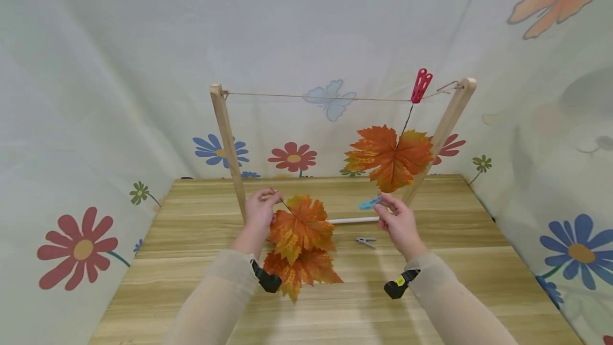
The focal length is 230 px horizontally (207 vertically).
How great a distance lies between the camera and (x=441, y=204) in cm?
74.1

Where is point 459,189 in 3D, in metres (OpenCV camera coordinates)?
(0.499, 0.057, 0.791)

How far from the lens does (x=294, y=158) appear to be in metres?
0.731

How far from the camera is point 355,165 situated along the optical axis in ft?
1.639

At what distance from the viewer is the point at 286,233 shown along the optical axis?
53.3 cm

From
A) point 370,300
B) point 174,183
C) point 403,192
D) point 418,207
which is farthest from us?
point 174,183

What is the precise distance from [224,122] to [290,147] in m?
0.330

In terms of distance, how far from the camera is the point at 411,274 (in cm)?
42.0

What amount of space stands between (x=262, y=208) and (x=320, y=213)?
0.524 ft

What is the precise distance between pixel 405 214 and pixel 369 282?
0.225m

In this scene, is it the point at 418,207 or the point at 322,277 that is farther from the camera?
the point at 418,207

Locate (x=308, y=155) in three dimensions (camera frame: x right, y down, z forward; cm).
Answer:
(-1.2, -6.1, 72.7)

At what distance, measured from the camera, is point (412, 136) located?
1.443 feet

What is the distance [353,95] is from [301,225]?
0.362 m

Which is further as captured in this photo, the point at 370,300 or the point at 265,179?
the point at 265,179

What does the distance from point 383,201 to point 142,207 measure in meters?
0.644

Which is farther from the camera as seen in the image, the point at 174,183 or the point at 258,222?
the point at 174,183

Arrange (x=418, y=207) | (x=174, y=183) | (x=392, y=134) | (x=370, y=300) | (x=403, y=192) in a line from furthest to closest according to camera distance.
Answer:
(x=174, y=183), (x=418, y=207), (x=403, y=192), (x=370, y=300), (x=392, y=134)

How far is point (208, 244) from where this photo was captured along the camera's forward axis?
63.1cm

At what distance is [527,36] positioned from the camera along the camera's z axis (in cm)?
45.4

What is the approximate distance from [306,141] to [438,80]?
35.6 centimetres

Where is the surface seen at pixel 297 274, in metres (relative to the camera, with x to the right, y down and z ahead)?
(-0.035, 0.272, 0.573)

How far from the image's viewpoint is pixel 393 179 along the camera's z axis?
0.495 metres
